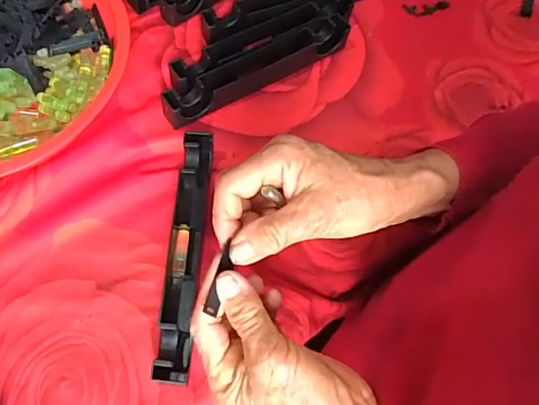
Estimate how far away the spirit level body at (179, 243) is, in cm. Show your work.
Opposite edges: (201, 133), (168, 382)
Physical size: about 19.6 cm
Size in the image = sqrt((201 - 168)^2 + (382 - 133)^2) = 251 px
Focal length: about 490 px
Distance = focal length * physical size / size in the image = 490 * 19.6 / 251 = 38.3 cm
